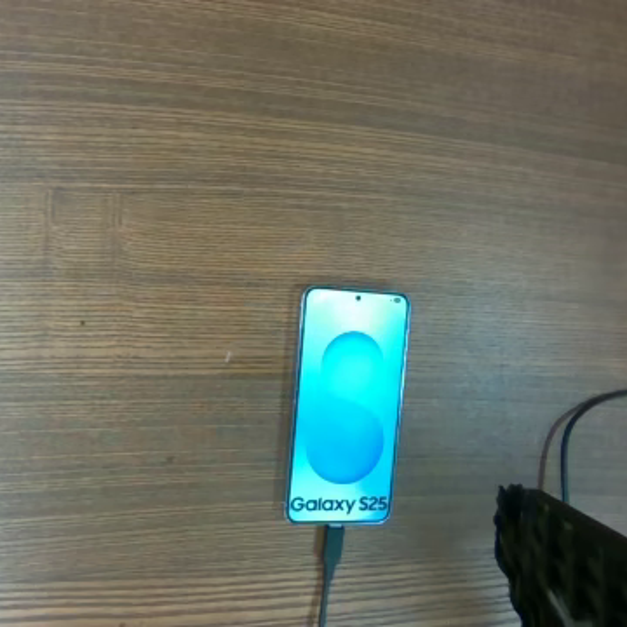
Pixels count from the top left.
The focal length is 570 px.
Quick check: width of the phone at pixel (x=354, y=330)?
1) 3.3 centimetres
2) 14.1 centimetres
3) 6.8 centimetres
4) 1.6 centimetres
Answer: 3
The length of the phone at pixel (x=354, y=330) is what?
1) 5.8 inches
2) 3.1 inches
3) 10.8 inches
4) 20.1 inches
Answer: 1
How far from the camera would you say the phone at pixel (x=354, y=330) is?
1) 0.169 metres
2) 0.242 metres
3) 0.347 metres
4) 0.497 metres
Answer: 3
